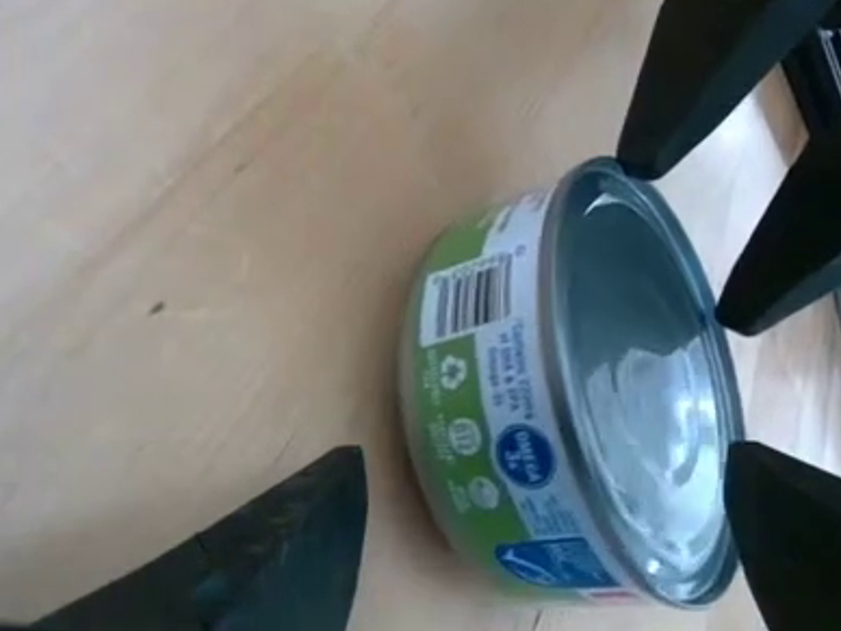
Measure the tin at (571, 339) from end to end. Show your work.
Real size ≈ 7.7 cm
Opposite edges: (571, 170), (571, 595)
Size in the image = 595 − 170 = 425 px
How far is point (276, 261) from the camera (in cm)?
11.5
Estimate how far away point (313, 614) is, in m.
0.085
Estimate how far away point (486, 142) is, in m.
0.161
